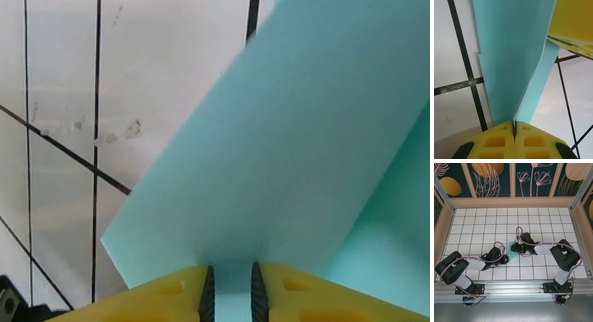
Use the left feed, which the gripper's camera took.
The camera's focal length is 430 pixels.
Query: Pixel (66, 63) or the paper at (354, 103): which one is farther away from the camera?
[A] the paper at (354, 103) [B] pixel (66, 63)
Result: [B]
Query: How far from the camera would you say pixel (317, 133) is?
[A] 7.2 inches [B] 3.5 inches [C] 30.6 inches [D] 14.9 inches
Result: [B]
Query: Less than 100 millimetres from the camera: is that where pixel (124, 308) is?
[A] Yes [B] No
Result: [A]
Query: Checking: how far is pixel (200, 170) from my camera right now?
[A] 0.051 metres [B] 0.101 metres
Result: [B]
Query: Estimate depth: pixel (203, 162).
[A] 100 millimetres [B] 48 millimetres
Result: [A]
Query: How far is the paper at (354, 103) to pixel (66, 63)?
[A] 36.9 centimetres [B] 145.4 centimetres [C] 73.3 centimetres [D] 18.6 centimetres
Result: [D]
